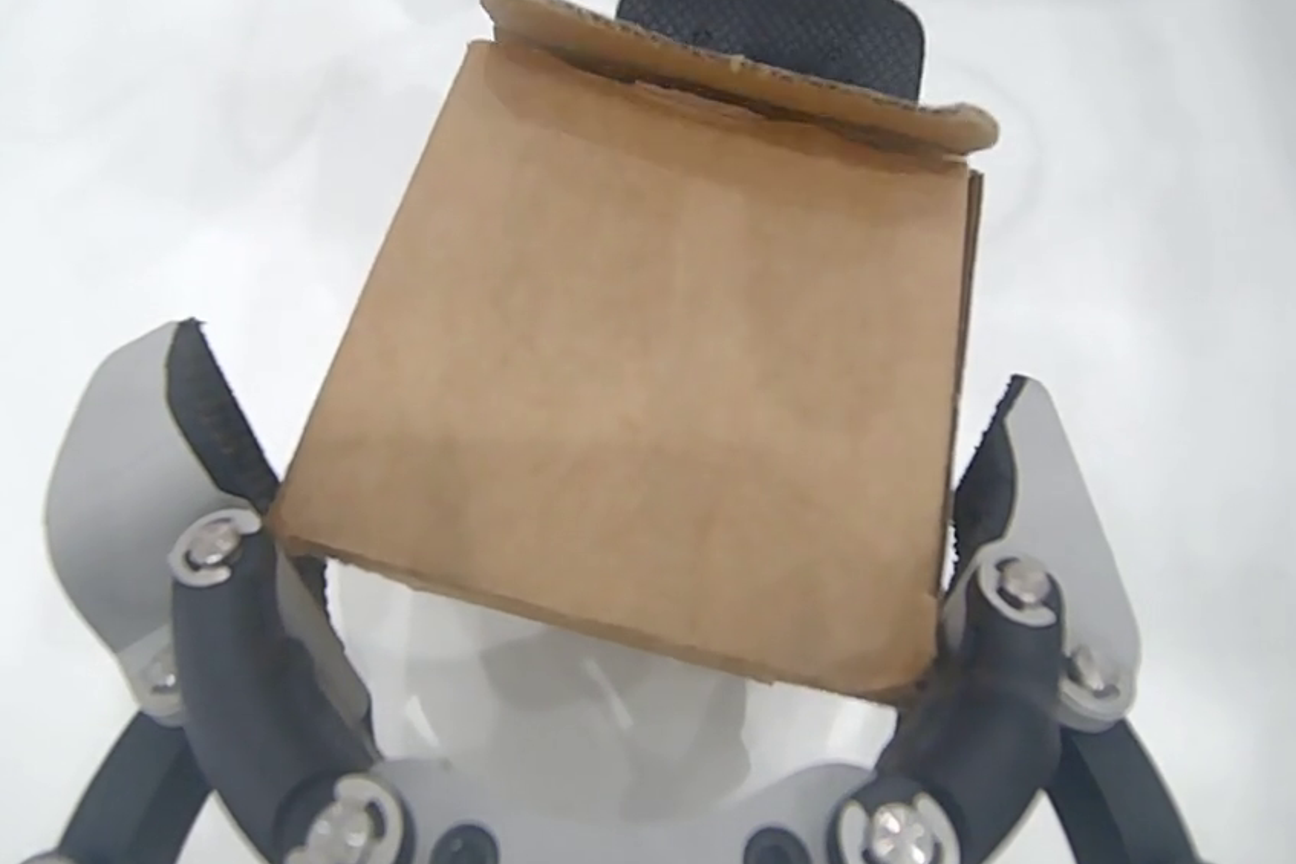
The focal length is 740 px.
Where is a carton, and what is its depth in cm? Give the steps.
Position in the image: (643, 386)
Edges: (375, 261), (956, 418)
Size in pixels = sqrt((956 - 375)^2 + (418 - 261)^2) = 602 px
Real size: about 8.1 cm
Depth = focal length * real size / size in pixels = 740 * 8.1 / 602 = 10.0 cm
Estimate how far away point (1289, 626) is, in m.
0.165
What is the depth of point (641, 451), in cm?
9.0
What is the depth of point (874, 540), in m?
0.089
